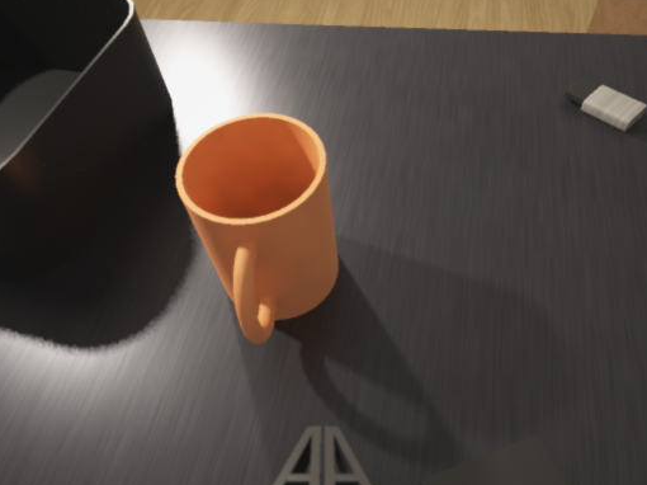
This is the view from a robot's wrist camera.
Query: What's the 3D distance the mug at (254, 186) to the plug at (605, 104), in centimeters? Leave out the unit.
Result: 27.9
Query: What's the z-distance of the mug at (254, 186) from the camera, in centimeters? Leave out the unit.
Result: 33.3
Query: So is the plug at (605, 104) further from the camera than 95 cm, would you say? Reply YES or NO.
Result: NO
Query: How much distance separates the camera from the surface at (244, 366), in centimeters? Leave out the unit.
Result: 30.9
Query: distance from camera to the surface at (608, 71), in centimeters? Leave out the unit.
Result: 43.5
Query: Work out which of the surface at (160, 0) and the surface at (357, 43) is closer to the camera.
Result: surface at (357, 43)
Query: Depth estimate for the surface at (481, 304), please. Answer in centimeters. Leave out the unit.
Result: 32.0
